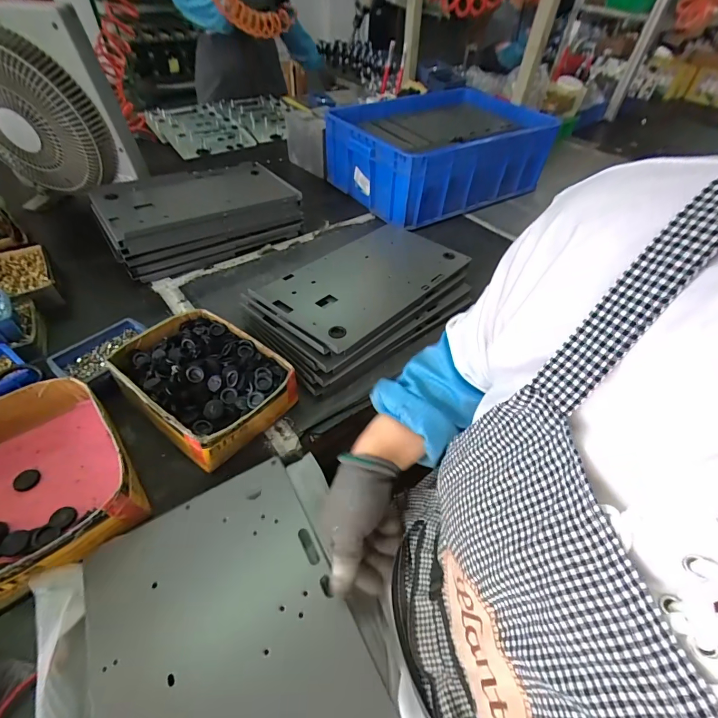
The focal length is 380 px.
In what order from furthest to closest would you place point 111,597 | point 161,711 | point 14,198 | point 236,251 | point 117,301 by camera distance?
point 14,198
point 236,251
point 117,301
point 111,597
point 161,711

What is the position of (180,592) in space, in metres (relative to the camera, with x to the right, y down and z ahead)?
(-0.185, 0.242, 0.398)

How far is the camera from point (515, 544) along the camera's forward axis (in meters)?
0.203

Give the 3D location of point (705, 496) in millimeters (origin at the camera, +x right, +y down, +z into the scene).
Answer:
(133, 53, 147)

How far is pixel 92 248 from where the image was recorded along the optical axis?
4.047ft

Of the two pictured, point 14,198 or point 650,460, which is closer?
point 650,460

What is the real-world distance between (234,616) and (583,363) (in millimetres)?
394

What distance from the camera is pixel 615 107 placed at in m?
1.932

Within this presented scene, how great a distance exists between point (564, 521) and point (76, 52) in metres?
1.156

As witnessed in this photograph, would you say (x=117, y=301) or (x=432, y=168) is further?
(x=432, y=168)

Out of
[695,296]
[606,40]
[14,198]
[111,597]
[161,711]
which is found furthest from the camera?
[606,40]

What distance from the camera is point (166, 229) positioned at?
2.781ft

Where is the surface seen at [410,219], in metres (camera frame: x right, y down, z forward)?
(0.138, -0.376, 1.034)

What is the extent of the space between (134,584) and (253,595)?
13.3 centimetres

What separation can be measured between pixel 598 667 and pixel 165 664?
0.380 m

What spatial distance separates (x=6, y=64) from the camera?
0.854m

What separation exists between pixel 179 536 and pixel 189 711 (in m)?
0.155

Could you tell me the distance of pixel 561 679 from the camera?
0.577 feet

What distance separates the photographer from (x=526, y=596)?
0.194 metres

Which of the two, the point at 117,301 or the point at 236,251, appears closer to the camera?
the point at 117,301

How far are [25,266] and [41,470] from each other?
0.566 m

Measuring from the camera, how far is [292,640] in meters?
0.366

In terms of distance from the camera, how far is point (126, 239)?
2.611ft
